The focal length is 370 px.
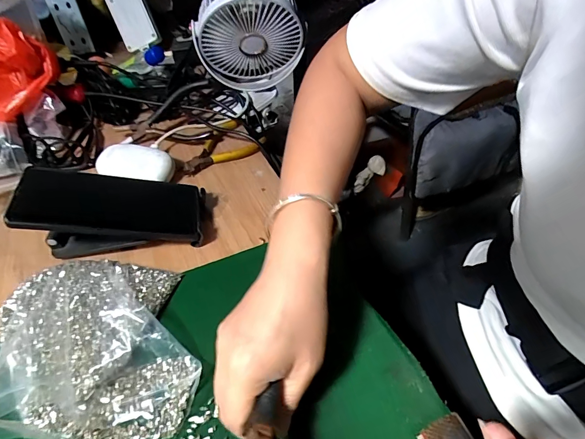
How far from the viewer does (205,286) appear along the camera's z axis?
1.101 feet

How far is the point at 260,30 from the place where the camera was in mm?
496

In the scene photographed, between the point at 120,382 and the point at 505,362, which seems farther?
the point at 505,362

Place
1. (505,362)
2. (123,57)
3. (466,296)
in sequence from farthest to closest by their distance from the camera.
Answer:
(123,57)
(466,296)
(505,362)

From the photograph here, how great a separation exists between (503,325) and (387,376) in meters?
0.118

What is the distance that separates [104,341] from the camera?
0.916 feet

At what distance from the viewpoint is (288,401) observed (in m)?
0.232

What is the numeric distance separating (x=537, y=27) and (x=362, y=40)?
0.115 m

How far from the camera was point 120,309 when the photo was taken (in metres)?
0.292

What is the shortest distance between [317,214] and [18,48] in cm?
44.3

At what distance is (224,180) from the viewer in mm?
446

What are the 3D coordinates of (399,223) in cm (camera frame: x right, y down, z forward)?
(41.2, 1.5, 144.5)

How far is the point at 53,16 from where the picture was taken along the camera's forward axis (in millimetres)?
645

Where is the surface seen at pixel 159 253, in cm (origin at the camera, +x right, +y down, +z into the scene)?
(-13.6, 3.5, 36.9)

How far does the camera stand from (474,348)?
1.080ft

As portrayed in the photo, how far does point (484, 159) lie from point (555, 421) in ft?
3.552

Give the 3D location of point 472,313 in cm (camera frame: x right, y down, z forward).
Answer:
(16.3, 8.5, 34.0)

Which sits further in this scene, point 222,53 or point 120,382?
point 222,53

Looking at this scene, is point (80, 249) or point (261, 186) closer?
point (80, 249)

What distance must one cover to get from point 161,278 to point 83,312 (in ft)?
0.221

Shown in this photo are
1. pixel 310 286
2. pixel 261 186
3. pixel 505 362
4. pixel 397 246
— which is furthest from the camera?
pixel 397 246

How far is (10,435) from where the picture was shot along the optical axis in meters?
0.192

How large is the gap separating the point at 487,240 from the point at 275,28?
0.381 m
